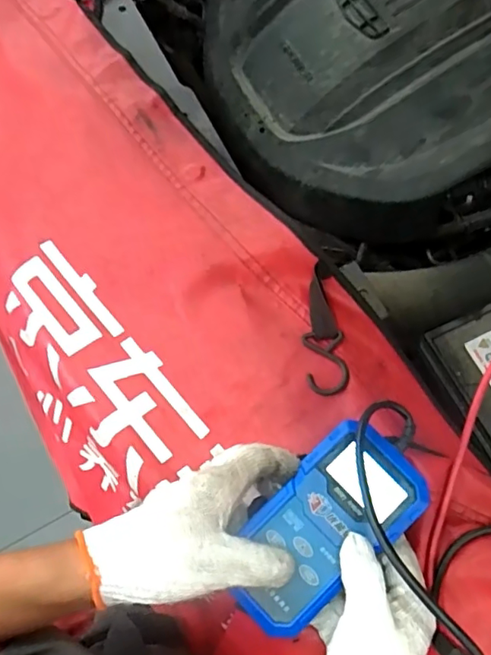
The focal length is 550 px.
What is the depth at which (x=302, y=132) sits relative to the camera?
75.1 centimetres

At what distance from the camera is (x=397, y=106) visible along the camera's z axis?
0.696 metres

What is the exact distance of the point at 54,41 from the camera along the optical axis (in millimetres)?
659

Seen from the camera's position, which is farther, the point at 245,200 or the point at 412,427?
the point at 245,200

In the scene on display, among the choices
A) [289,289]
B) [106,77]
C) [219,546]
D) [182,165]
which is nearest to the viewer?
[219,546]

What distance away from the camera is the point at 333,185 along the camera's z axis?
696 millimetres

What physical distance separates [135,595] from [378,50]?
2.282 ft

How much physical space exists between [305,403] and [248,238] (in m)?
0.154

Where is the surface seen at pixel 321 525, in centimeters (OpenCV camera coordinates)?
(5.1, 13.6, 35.3)

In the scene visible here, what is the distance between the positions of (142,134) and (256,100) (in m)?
0.285

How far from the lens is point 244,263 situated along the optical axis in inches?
18.77

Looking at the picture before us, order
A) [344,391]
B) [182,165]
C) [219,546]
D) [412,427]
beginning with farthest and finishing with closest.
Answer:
1. [182,165]
2. [344,391]
3. [412,427]
4. [219,546]

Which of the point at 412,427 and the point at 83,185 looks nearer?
the point at 412,427

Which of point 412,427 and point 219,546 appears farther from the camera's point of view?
point 412,427

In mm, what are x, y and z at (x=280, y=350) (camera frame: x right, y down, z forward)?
(30, 21, 450)

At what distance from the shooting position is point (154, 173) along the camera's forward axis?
558 millimetres

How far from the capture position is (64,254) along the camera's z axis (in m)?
0.544

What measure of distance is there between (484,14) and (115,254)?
553 mm

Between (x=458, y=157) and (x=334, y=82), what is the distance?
7.91 inches

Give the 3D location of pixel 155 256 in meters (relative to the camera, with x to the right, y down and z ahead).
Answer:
(-0.076, -0.059, 0.511)

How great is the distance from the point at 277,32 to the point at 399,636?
788 millimetres

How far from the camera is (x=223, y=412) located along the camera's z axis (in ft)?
1.472

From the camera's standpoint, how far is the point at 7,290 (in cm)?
56.1
